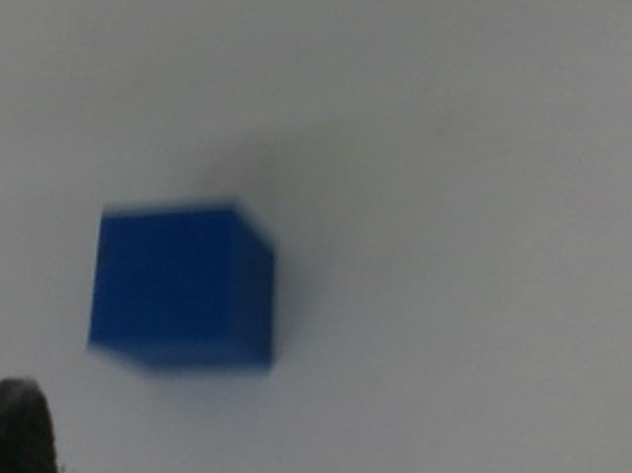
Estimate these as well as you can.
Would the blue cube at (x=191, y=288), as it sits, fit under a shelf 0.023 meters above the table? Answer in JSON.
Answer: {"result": false}
